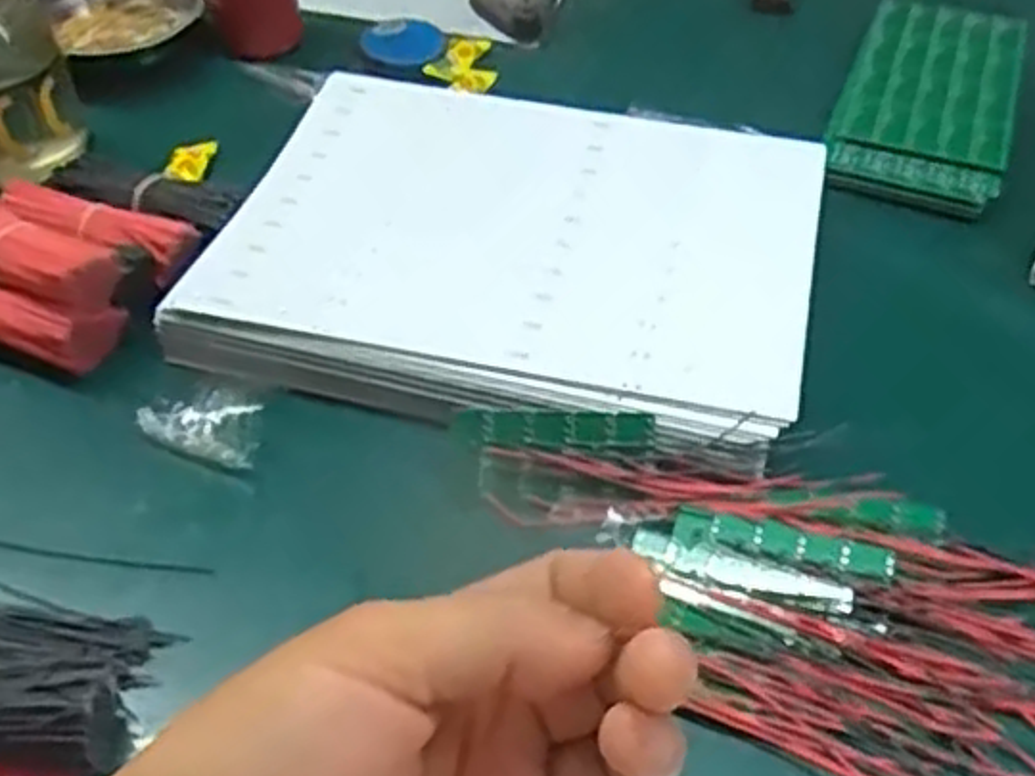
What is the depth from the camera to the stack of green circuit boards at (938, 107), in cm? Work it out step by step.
Opposite edges: (945, 4), (905, 204)
True span across the view ≈ 13.9 cm
Span in the image = √((945 − 905)² + (204 − 4)²) = 204 px
Focal length ≈ 1090 px
Depth = focal length × true span ÷ span in the image = 1090 × 13.9 ÷ 204 = 74.3 cm
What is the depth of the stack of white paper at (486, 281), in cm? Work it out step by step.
Opposite edges: (162, 301), (802, 398)
True span across the view ≈ 37.2 cm
Span in the image = √((802 − 162)² + (398 − 301)²) = 647 px
Depth = focal length × true span ÷ span in the image = 1090 × 37.2 ÷ 647 = 62.7 cm
